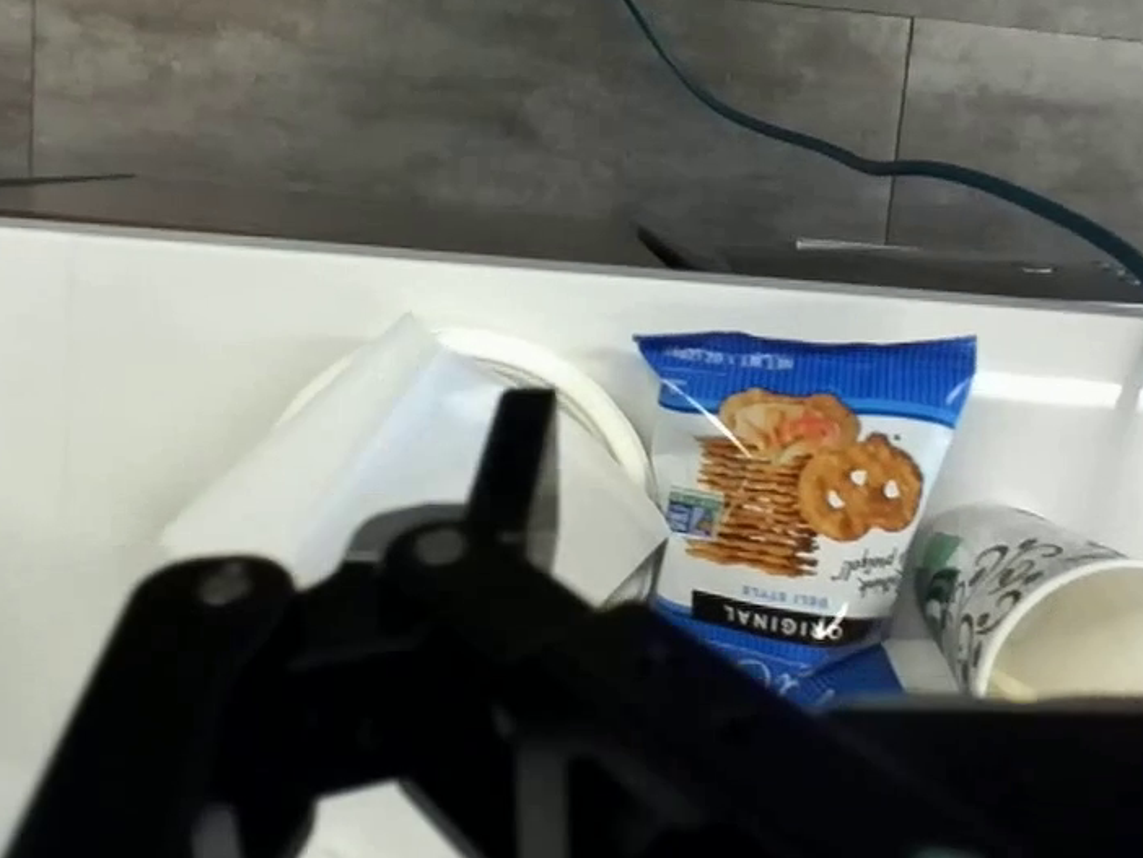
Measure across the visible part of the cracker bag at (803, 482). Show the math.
True size ≈ 11.8 cm
Opposite edges: (799, 681), (806, 343)
Size in pixels = √((806 - 799)² + (681 - 343)²) = 338 px
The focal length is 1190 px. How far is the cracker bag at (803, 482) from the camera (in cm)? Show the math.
Distance = focal length × true size / size in pixels = 1190 × 11.8 / 338 = 41.5 cm
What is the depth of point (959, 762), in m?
0.089
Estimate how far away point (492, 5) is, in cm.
125.8
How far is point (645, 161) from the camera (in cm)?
129.7
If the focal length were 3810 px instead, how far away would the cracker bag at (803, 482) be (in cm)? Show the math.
Distance = focal length × true size / size in pixels = 3810 × 11.8 / 338 = 133.0 cm
